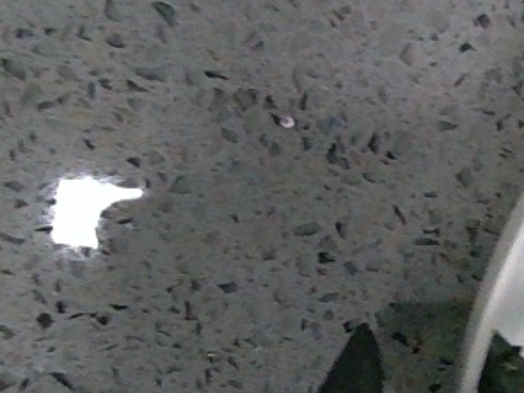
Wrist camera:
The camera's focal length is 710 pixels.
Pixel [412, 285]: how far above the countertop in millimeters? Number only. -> 0
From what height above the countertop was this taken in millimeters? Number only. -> 94
